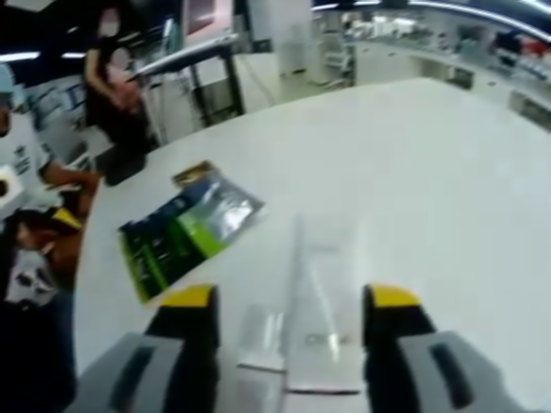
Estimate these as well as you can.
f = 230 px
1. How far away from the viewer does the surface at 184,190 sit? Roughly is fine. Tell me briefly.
Roughly 287 mm.
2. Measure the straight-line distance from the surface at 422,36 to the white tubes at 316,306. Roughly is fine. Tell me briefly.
About 5101 mm, straight-line.
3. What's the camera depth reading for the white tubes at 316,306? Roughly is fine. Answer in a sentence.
It's roughly 153 mm from the lens.
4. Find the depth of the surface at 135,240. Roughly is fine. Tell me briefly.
229 mm.
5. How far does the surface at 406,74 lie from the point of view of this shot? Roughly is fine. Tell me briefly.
Maybe 1907 mm.
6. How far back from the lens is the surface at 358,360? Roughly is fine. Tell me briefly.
98 mm from the camera.
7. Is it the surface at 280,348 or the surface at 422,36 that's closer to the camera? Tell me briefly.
Should be the surface at 280,348.
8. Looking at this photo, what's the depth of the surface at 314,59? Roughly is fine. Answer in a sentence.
That's 3115 mm.
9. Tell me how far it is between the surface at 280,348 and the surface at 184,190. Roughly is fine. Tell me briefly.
About 238 mm, straight-line.
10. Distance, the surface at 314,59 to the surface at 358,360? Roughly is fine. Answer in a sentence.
It's about 3971 mm.
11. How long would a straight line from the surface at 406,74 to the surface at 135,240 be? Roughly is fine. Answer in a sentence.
It comes to 2799 mm.
